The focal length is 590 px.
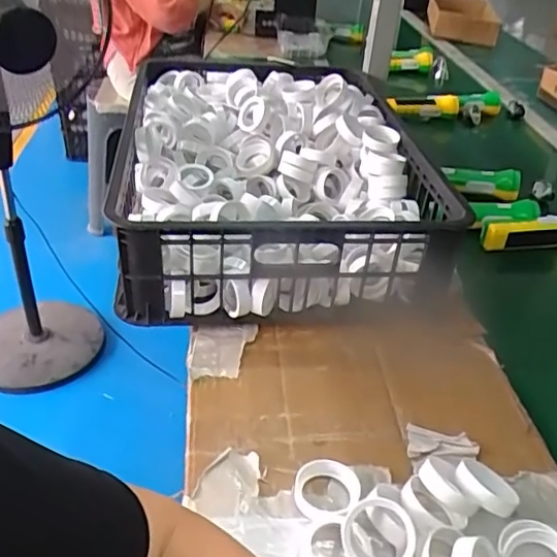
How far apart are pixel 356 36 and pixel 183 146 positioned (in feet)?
3.622

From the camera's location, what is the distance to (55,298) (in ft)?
5.741

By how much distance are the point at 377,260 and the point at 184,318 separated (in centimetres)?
22.6

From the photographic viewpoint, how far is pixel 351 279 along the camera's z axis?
0.646 m

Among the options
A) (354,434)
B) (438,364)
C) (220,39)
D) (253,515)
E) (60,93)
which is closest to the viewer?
(253,515)

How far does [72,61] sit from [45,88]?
0.828 ft

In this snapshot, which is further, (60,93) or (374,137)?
(60,93)

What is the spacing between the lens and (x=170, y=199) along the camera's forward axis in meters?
0.739

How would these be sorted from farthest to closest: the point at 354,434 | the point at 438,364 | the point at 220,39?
the point at 220,39
the point at 438,364
the point at 354,434

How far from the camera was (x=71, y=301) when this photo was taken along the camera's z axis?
69.43 inches

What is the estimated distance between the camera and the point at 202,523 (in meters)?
0.351

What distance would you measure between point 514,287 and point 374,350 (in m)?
0.360

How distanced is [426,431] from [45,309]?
1416mm

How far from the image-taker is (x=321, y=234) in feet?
1.903

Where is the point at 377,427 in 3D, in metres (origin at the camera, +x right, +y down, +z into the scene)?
(0.094, 0.142, 0.559)

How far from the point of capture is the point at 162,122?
0.892 metres

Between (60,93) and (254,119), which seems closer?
(254,119)

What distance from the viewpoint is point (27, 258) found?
156.3cm

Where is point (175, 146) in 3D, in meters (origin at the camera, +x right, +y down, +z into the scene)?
(-0.154, -0.197, 0.878)

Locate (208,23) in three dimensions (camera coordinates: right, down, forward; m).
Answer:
(-0.214, -0.785, 1.804)

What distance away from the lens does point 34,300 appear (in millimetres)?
1663

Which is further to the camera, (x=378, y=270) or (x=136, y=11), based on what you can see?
(x=136, y=11)

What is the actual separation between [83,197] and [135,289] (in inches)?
87.18
